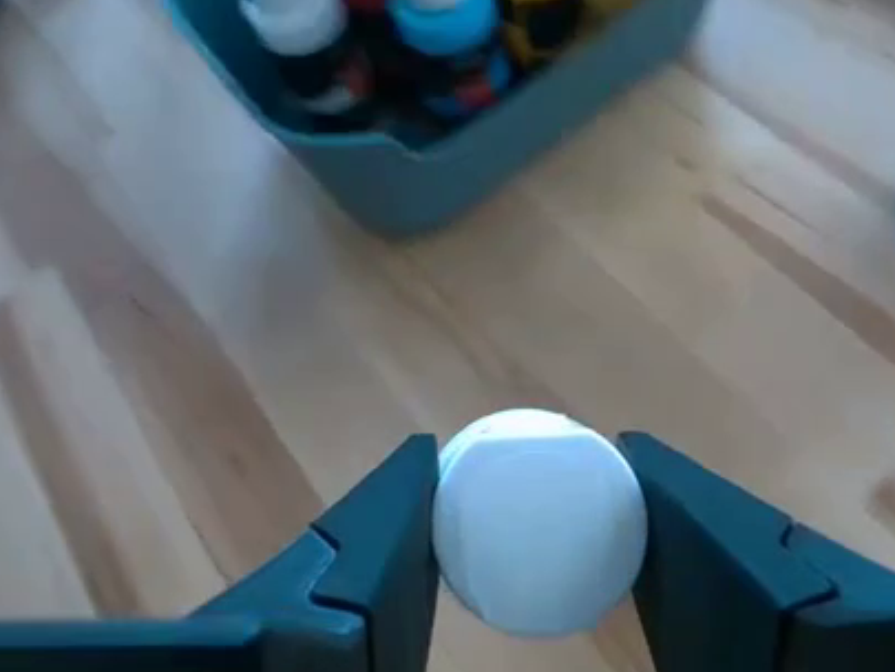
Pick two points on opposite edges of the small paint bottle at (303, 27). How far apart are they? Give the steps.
Physical size ≈ 3.2 cm
Endpoints: (264, 44), (346, 11)
Apparent size = sqrt((346 - 264)^2 + (44 - 11)^2) = 88 px
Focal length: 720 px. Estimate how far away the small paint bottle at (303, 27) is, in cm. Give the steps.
Depth = focal length * physical size / apparent size = 720 * 3.2 / 88 = 26.2 cm
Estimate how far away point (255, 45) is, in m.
0.288
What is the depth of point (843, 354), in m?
0.240
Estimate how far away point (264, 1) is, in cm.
24.6
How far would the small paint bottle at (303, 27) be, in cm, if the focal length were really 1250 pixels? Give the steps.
Depth = focal length * physical size / apparent size = 1250 * 3.2 / 88 = 45.5 cm
